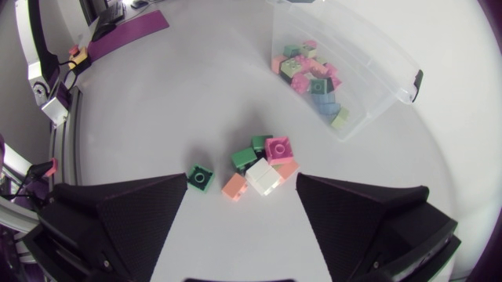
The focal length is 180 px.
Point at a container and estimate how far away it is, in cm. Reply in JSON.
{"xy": [379, 74], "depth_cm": 15.9}
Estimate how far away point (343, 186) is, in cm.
6.1
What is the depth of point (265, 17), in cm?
55.1
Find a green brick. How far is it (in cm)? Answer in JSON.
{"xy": [201, 175], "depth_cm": 24.4}
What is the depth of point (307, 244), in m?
0.212
